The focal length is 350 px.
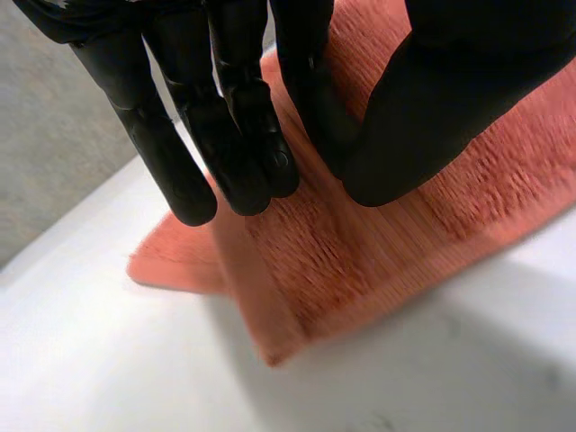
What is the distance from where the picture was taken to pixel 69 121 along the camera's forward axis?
519mm

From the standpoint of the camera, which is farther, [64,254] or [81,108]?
[81,108]

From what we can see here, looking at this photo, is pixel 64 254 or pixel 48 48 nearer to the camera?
pixel 64 254

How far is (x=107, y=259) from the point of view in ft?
0.930

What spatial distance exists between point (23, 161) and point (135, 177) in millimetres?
193

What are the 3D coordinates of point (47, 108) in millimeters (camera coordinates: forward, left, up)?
(501, 346, 159)

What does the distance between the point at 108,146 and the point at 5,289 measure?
0.251 m

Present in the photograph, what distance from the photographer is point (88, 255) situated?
1.042ft

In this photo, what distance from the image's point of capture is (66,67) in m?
0.498

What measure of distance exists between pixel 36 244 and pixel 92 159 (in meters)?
0.147

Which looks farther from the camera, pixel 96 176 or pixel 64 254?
pixel 96 176

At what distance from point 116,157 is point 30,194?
0.132 meters

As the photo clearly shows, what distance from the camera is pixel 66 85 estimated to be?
50.4 centimetres

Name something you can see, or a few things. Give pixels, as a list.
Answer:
- orange towel [360, 261]

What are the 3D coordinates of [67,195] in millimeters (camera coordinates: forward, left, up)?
(543, 344, 36)

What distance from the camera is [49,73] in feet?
1.611

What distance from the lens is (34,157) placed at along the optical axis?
0.511m

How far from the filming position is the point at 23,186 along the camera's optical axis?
514 millimetres
